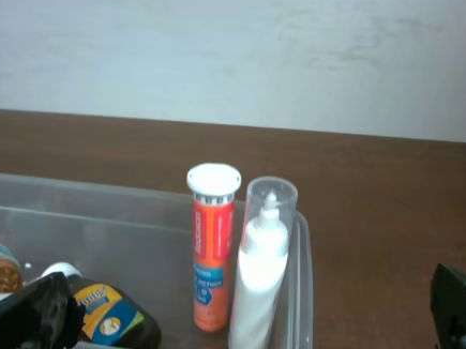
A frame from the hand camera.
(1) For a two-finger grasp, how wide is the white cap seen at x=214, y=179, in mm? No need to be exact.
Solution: 33mm
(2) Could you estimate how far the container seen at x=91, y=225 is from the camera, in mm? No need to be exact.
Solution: 300mm
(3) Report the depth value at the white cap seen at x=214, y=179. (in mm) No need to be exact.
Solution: 219mm
